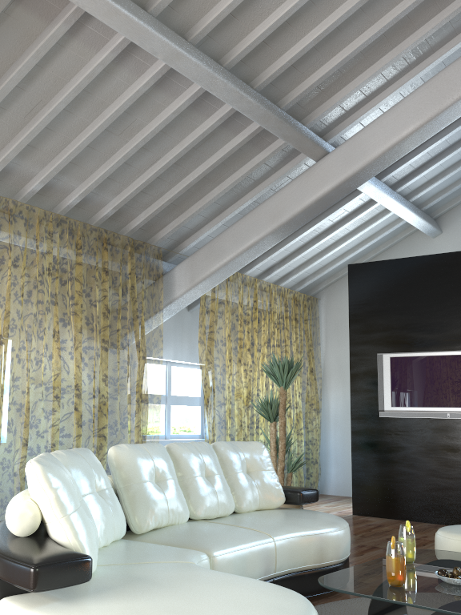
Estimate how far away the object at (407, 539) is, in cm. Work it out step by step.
Edge pixels: (406, 521), (411, 563)
Physical span: about 19.5 cm
Span in pixels = sqrt((411 - 406)^2 + (563 - 521)^2) = 42 px
Focal length: about 710 px
Distance from the camera = focal length * physical span / span in pixels = 710 * 19.5 / 42 = 329.6 cm
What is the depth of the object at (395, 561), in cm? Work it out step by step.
Edge pixels: (395, 537), (395, 587)
Physical span: about 19.5 cm
Span in pixels = 587 - 537 = 50 px
Distance from the camera = focal length * physical span / span in pixels = 710 * 19.5 / 50 = 276.9 cm
